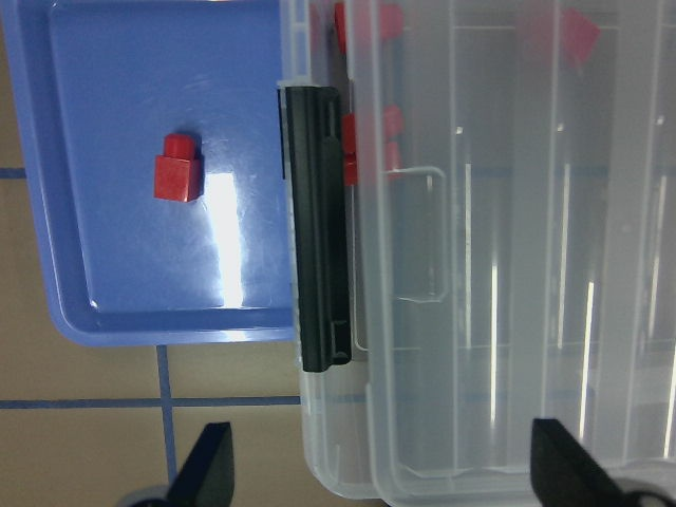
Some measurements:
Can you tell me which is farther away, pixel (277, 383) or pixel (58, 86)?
pixel (277, 383)

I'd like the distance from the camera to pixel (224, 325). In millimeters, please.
478

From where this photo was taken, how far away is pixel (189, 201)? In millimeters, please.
442

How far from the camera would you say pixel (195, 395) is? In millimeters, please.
515

